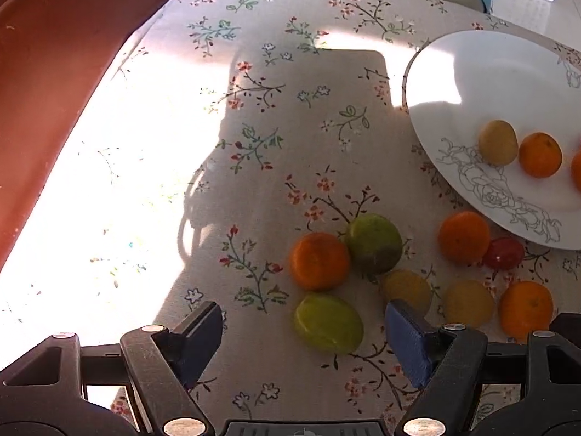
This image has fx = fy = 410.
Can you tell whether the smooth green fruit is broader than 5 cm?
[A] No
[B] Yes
[A] No
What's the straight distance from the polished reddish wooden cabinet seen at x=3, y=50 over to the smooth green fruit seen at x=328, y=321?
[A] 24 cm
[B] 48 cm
[A] 24 cm
